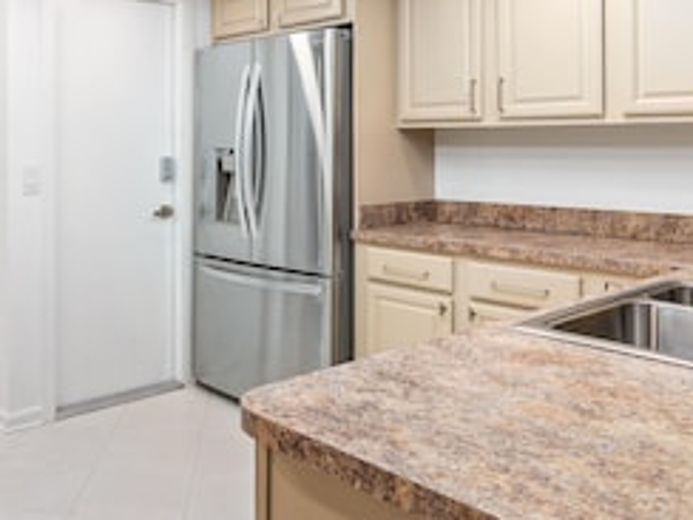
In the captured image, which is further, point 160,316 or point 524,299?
point 160,316

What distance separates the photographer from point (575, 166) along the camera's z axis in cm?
339

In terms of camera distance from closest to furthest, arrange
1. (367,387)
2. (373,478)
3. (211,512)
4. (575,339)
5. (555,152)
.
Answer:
(373,478), (367,387), (575,339), (211,512), (555,152)

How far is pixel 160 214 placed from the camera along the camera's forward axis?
3774 mm

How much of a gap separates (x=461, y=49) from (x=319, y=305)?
1.25 metres

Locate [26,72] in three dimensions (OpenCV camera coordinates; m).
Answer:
(-1.40, -0.81, 3.01)

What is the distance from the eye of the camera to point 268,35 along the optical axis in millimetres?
3458

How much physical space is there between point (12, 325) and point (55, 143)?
32.6 inches

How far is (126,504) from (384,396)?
184cm

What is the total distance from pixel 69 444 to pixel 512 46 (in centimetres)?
243

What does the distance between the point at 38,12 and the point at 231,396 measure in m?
2.06

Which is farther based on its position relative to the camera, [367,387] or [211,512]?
[211,512]

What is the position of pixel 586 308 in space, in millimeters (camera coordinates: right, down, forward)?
(476, 80, 1810)

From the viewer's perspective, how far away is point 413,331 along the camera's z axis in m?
3.23

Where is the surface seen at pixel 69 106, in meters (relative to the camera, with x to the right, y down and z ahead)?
(-1.29, -0.71, 3.27)

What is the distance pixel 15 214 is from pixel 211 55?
4.09 feet

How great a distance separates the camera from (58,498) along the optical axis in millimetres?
2664

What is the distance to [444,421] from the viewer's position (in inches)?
42.7

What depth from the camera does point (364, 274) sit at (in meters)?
3.35

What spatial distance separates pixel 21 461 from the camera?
114 inches

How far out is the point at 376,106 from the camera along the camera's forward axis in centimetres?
338

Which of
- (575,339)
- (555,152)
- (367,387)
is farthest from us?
(555,152)

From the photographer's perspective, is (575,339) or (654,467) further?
(575,339)
